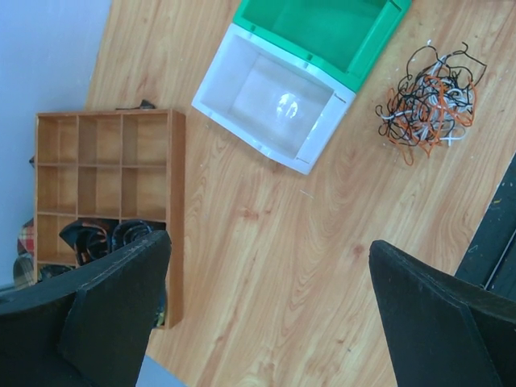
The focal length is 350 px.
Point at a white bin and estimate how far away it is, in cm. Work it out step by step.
Position in the image: (267, 94)
Edges: (211, 65), (332, 134)
Size in pixels = √((332 - 211)² + (134 - 65)²) = 139 px
True size ≈ 18.6 cm
Depth = focal length · true size / size in pixels = 350 · 18.6 / 139 = 46.8 cm
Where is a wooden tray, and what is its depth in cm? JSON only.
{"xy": [110, 153], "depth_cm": 60.9}
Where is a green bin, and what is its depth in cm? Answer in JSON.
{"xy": [333, 32], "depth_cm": 47.3}
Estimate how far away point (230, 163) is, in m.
0.545
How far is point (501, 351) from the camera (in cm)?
6.3
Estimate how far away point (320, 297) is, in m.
0.490
